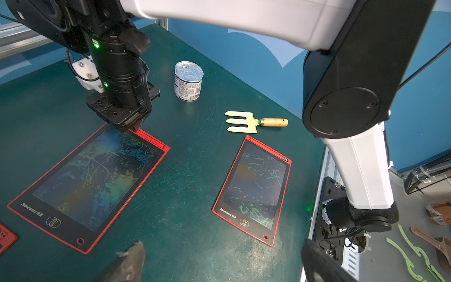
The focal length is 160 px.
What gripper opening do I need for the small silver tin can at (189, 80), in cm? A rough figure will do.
~7 cm
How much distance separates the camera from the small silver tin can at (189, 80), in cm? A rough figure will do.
~39 cm
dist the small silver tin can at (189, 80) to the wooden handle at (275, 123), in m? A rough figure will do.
~0.27 m
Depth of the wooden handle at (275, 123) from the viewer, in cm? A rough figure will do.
~47 cm
